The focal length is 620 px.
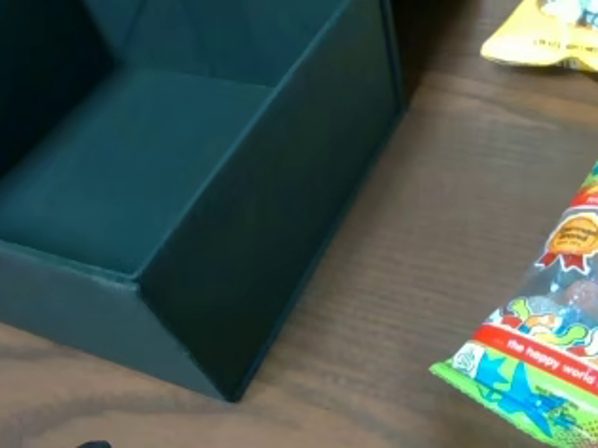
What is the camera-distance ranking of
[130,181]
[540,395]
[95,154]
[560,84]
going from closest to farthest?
[540,395] < [560,84] < [130,181] < [95,154]

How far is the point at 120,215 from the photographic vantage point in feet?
1.08

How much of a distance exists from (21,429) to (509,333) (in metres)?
0.19

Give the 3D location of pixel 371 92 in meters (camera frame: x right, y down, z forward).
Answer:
(0.035, -0.062, 0.291)

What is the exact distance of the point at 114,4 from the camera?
0.38 meters

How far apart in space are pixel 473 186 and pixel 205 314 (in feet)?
0.46

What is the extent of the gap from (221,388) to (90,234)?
0.13 meters

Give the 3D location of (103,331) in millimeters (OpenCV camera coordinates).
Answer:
(-67, 38, 231)

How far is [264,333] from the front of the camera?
0.25m

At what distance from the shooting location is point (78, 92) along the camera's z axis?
400 mm

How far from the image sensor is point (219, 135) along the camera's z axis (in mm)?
349

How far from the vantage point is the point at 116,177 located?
0.35 m

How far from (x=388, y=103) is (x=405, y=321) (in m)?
0.12

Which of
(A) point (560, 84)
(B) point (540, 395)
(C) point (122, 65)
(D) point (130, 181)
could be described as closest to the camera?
(B) point (540, 395)

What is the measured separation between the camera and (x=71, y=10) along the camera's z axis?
384mm

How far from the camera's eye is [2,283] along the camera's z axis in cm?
23.6

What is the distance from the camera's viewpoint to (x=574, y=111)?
296 millimetres

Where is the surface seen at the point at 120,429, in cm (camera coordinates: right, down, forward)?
(-6.7, 7.9, 24.6)

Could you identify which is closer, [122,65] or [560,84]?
[560,84]

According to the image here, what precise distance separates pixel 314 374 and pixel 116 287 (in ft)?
0.29

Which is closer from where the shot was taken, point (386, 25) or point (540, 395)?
point (540, 395)

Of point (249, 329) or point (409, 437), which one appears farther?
point (249, 329)

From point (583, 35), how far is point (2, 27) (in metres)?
0.30
